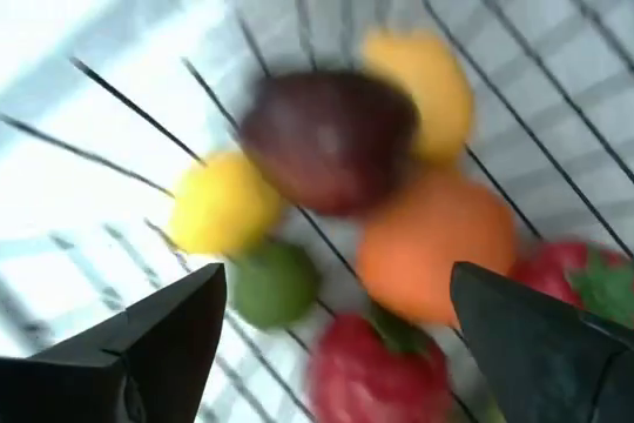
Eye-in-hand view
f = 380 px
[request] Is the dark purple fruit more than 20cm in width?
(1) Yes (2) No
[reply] (2) No
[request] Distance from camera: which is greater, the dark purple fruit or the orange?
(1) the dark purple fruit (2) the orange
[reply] (2) the orange
